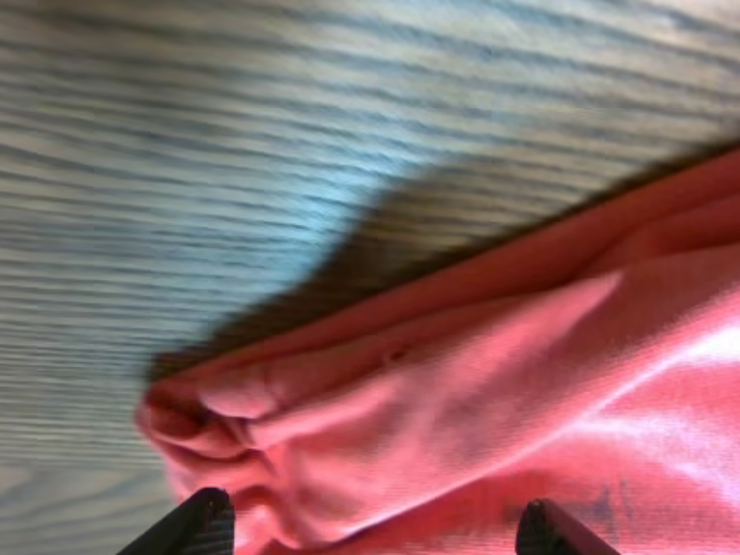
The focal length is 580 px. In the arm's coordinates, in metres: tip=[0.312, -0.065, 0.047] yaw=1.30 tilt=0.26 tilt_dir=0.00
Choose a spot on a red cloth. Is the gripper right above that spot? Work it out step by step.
Red cloth: at (668, 367)
Spot straight below the gripper: (361, 305)
Error right in the image ≈ 0.070 m
Error up in the image ≈ -0.005 m
Image right, in the arm's axes = (cos(yaw), sin(yaw)) = (cos(1.30), sin(1.30)) = (0.267, 0.964)
Image up, in the arm's axes = (-sin(yaw), cos(yaw)) = (-0.964, 0.267)
Move = error right * image right + error up * image up = 0.070 * (0.267, 0.964) + (-0.005) * (-0.964, 0.267) = (0.024, 0.066) m
New position = tip + move = (0.312, -0.065) + (0.024, 0.066) = (0.336, 0.001) m
Length of the move = sqrt(0.024^2 + 0.066^2) = 0.070 m
Lined up (within 0.02 m)? 0.070 >= 0.02, so no
